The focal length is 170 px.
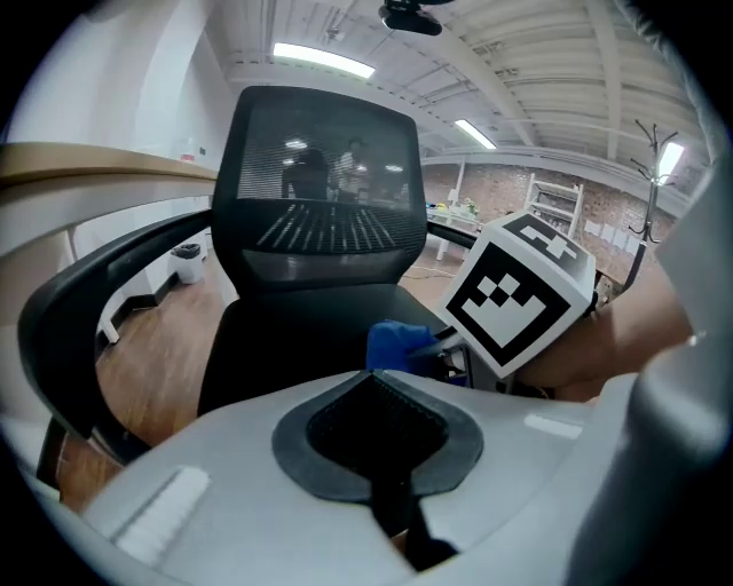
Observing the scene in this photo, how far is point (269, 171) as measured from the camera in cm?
28.0

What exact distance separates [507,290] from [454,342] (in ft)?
0.222

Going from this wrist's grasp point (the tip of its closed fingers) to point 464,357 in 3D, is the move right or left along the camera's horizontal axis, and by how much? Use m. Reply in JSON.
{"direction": "right", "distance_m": 0.058}

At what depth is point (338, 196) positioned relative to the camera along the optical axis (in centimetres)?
36.0

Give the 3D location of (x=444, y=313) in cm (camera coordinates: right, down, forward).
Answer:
(5.1, 1.5, 10.8)

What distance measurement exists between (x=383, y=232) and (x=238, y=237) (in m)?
0.318

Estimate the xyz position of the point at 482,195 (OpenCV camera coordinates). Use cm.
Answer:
(300.9, -247.6, 370.3)

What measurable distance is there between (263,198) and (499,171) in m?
5.286

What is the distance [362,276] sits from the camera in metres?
0.479

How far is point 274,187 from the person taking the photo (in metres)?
0.292

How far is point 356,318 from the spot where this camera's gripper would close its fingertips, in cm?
26.7

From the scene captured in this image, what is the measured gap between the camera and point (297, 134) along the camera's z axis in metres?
0.288

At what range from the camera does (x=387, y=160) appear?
1.244 ft

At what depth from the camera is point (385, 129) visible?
36.5 centimetres

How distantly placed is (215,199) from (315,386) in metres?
0.358

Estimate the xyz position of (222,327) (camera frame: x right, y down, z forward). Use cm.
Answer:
(-28.3, 7.5, 27.7)

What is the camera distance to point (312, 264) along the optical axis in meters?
0.395

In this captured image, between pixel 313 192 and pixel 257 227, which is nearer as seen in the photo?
pixel 257 227

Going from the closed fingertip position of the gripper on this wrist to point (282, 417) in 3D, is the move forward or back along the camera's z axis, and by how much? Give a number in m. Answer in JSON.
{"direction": "back", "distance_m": 0.053}

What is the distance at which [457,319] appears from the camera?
0.329 ft

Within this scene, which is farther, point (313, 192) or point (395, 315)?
point (395, 315)

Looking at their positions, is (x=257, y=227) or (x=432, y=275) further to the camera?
(x=432, y=275)

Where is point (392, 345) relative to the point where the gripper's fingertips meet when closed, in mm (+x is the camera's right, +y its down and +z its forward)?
(25, 20, 112)

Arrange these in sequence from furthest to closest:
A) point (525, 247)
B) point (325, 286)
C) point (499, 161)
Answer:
point (499, 161) → point (325, 286) → point (525, 247)

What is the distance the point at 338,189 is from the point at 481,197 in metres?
5.061

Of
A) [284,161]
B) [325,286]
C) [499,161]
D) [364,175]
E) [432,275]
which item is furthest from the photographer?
[499,161]

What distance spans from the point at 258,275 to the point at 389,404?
376 mm
